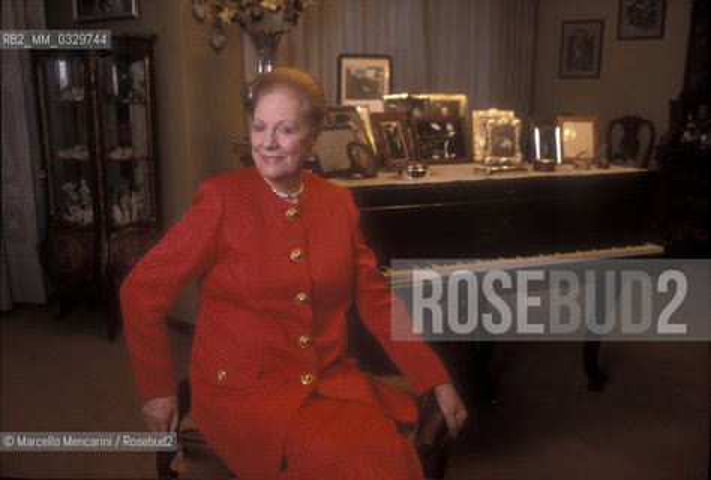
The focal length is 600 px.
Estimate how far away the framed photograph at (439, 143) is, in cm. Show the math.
Opposite edges: (412, 140), (468, 140)
Actual span ≈ 25.5 cm
Span in the image = 468 − 412 = 56 px
Depth = focal length × actual span / span in the image = 600 × 25.5 / 56 = 273.2 cm
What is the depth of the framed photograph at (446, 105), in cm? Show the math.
Opposite edges: (425, 104), (468, 106)
Actual span ≈ 20.6 cm
Span in the image = √((468 − 425)² + (106 − 104)²) = 43 px
Depth = focal length × actual span / span in the image = 600 × 20.6 / 43 = 287.4 cm
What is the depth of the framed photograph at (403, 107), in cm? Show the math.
Opposite edges: (383, 104), (426, 107)
Actual span ≈ 19.9 cm
Span in the image = √((426 − 383)² + (107 − 104)²) = 43 px
Depth = focal length × actual span / span in the image = 600 × 19.9 / 43 = 277.7 cm
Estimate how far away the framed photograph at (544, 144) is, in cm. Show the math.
Opposite edges: (554, 119), (556, 164)
Actual span ≈ 21.3 cm
Span in the image = √((556 − 554)² + (164 − 119)²) = 45 px
Depth = focal length × actual span / span in the image = 600 × 21.3 / 45 = 284.0 cm
